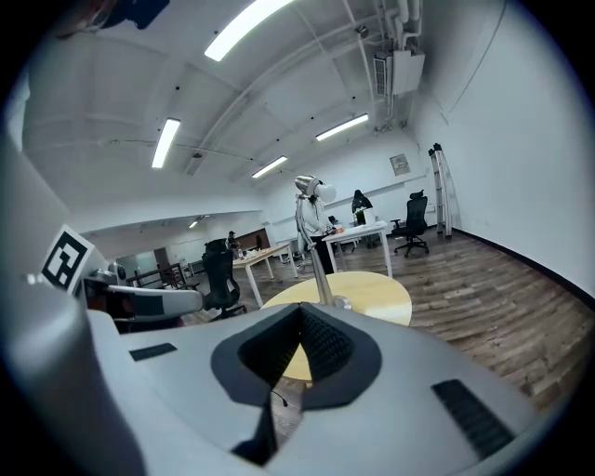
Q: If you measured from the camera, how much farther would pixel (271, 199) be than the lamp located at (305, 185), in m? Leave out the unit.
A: 5.27
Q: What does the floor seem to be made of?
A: It seems to be made of wood planks.
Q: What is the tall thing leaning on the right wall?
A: It is a folded ladder.
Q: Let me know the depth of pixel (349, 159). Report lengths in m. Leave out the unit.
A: 3.91
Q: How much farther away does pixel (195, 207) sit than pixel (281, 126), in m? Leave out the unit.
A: 0.53
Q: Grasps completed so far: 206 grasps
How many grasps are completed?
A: 206 grasps have been completed.
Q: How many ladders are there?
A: There is one ladder.
